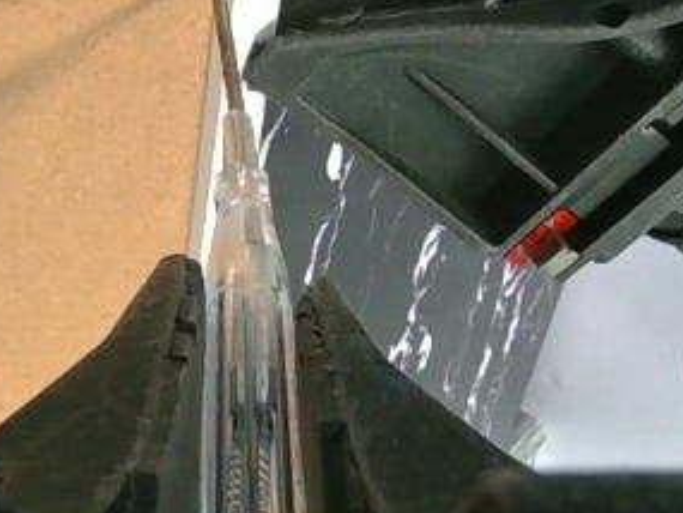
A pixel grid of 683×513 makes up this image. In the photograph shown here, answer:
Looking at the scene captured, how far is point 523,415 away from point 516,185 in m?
0.62

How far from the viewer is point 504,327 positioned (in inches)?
25.36

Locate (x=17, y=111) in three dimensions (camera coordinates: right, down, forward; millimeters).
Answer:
(-60, -27, 188)

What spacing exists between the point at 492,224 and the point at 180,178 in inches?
3.16

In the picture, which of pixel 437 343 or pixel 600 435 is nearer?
pixel 437 343

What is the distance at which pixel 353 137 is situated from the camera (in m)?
0.24

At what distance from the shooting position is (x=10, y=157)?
0.629 ft

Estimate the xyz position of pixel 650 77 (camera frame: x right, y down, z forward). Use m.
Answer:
(0.071, -0.042, 0.241)

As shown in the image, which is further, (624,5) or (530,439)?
(530,439)

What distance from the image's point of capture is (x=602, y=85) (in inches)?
9.71

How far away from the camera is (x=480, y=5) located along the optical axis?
23.5 cm

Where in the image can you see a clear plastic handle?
[252,391]

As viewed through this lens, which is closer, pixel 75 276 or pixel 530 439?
pixel 75 276

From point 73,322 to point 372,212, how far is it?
0.596ft

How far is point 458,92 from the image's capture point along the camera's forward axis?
0.24 m

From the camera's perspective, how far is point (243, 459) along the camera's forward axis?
4.51 inches

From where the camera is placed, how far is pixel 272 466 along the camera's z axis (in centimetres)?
11.4

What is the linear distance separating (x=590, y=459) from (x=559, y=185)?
62.5 centimetres
